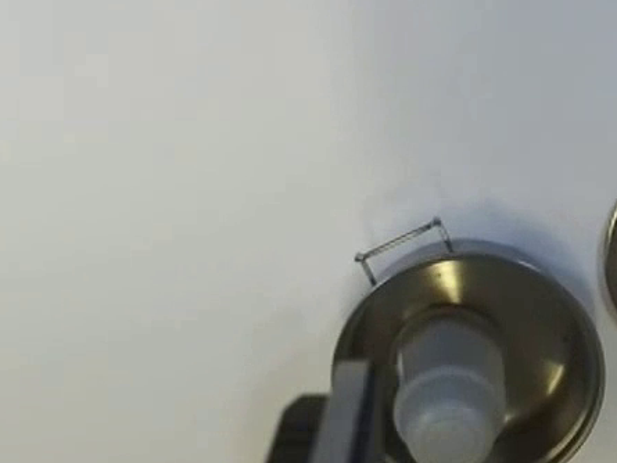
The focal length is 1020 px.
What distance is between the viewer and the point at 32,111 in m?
0.396

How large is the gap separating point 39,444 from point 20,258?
3.19 inches

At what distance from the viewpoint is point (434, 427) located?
1.063ft

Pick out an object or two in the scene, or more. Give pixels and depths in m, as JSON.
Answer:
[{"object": "open pan", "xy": [542, 355], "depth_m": 0.376}, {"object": "grey cylinder", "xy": [452, 406], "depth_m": 0.325}]

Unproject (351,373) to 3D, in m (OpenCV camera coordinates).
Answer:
(0.007, 0.022, 0.154)

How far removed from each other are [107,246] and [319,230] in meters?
0.082

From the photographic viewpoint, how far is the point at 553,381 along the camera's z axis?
1.239ft

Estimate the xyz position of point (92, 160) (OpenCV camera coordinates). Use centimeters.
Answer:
(-7.9, -2.6, 39.8)

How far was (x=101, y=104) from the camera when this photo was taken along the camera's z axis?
0.391 metres

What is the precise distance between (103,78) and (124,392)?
0.414 ft

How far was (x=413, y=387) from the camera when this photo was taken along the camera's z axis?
0.336 m

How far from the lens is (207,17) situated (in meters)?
0.377

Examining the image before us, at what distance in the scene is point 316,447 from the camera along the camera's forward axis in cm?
13.0

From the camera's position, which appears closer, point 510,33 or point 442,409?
point 442,409

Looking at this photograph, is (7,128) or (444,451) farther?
(7,128)

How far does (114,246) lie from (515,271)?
0.154m

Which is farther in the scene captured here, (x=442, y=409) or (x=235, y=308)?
(x=235, y=308)

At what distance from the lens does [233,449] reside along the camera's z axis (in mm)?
427
